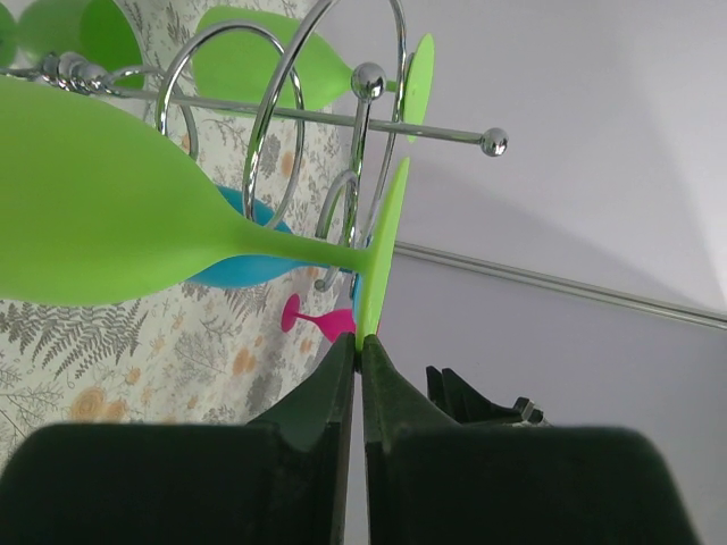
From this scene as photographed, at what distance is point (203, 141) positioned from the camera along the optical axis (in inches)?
18.98

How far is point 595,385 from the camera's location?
1.04 metres

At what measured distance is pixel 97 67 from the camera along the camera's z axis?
29.8cm

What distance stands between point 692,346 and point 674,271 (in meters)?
0.23

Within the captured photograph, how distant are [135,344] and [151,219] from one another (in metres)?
0.39

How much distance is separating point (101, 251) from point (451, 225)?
1.00 meters

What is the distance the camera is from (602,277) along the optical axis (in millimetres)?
1061

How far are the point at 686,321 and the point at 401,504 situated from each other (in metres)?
1.30

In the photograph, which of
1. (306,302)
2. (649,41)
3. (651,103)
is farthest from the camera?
(306,302)

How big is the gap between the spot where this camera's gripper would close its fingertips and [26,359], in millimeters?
325

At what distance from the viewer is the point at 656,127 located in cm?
65.4

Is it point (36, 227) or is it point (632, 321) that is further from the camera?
point (632, 321)

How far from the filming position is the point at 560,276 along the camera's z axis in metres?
1.12

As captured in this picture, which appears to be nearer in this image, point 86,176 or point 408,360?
point 86,176

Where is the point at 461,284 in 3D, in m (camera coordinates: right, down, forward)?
(0.253, 0.016, 1.178)

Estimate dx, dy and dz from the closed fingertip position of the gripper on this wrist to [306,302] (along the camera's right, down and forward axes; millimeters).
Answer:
(-121, 31, 767)

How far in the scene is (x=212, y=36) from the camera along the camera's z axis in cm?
24.9

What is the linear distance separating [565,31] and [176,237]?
629 millimetres

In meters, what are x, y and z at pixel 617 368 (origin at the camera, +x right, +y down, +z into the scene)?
(0.601, 0.216, 1.050)

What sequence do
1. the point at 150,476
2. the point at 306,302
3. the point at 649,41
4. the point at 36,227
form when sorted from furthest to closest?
the point at 306,302 → the point at 649,41 → the point at 36,227 → the point at 150,476

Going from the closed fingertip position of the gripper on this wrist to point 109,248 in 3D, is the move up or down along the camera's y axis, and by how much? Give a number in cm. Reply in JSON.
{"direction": "up", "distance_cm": 2.7}

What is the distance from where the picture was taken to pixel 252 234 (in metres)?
0.14

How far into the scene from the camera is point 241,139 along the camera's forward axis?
549 millimetres

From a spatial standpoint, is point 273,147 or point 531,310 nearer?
point 273,147

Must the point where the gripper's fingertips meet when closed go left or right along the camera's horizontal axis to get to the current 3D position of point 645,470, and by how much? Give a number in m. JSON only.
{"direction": "right", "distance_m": 0.024}

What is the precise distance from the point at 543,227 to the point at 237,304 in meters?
0.67

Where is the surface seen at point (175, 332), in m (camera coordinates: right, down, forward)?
(-0.223, 0.063, 0.513)
